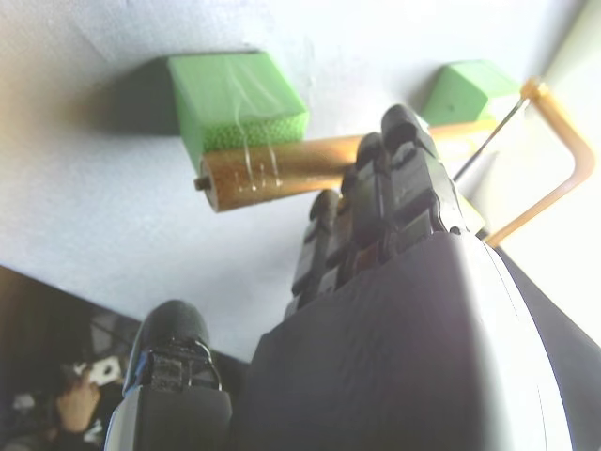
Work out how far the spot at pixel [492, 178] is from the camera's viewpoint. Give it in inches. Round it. 23 in
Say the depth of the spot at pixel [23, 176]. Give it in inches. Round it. 7 in
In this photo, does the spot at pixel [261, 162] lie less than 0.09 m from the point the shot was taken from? No
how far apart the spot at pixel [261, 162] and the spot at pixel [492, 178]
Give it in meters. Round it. 0.56 m
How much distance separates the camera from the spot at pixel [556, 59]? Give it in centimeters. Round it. 40 cm
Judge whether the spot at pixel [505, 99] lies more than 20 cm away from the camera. Yes
